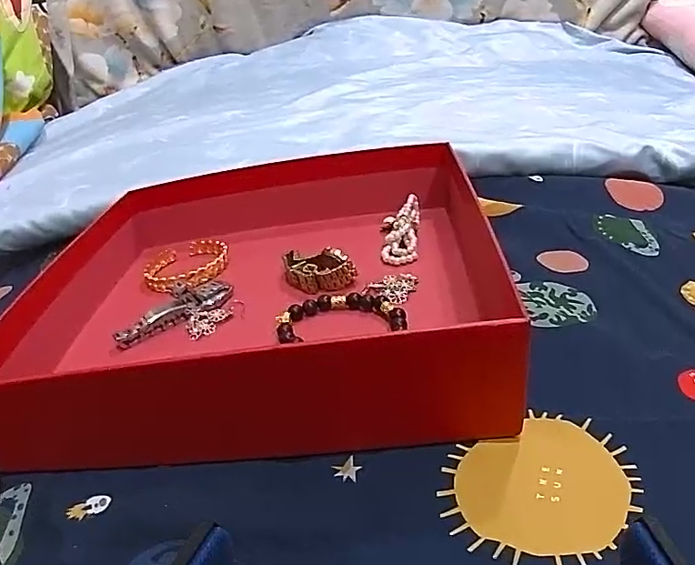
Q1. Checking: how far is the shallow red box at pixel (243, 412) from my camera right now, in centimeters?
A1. About 19cm.

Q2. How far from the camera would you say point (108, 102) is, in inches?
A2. About 38in.

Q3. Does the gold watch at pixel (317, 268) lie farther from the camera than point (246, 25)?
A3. No.

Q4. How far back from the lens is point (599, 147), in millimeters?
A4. About 418mm.

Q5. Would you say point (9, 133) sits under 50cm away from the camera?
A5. No.

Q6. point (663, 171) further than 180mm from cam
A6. Yes.

